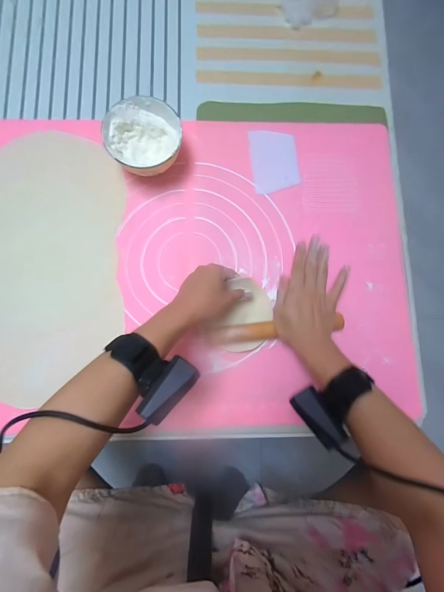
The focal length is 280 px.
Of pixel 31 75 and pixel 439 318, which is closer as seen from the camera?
pixel 31 75

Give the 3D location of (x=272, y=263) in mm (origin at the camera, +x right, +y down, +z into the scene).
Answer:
(82, -53, 457)

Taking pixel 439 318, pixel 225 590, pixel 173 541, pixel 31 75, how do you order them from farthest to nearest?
pixel 439 318, pixel 31 75, pixel 173 541, pixel 225 590

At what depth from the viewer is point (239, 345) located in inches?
16.85

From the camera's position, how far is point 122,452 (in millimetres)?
800

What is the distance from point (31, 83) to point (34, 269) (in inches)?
12.95

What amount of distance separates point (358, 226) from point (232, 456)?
72.4 cm

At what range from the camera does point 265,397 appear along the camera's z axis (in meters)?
0.42

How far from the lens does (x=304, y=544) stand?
1.311ft

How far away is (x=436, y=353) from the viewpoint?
101.3 centimetres

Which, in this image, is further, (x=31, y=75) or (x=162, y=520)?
(x=31, y=75)

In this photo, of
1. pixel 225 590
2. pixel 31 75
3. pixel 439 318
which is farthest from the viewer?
pixel 439 318

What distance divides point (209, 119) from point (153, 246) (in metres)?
0.26

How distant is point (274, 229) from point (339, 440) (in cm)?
31.6

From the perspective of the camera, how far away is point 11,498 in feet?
0.65

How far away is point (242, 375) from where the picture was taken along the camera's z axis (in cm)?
43.2

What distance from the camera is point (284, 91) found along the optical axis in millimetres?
527

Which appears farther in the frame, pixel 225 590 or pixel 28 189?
pixel 28 189

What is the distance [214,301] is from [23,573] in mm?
267

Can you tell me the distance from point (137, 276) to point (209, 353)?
168mm

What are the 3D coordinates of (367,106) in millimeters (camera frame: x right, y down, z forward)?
(268, -349, 512)

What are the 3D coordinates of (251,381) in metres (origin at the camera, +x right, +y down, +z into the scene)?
(0.046, 0.132, 0.430)

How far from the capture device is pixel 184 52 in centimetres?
50.8
